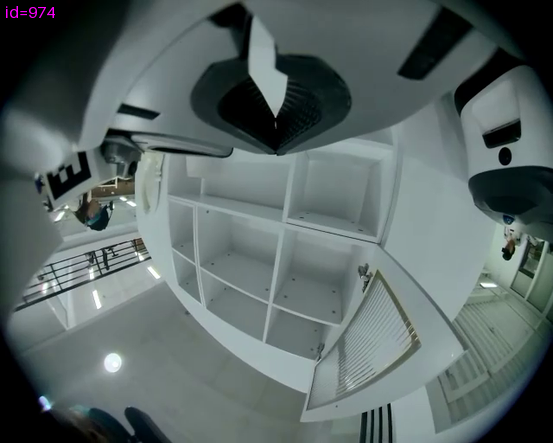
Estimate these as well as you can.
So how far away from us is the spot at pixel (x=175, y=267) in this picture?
about 28.0 inches

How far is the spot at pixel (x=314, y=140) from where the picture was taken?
about 3.2 inches

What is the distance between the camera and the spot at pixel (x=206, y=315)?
about 44.8 inches

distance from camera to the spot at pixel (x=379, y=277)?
about 9.5 inches

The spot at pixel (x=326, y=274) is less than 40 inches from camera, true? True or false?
true

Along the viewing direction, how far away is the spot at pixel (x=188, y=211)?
about 29.1 inches

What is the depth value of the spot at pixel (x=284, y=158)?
about 23.7 inches

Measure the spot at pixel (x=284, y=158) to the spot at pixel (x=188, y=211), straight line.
about 25.8 inches

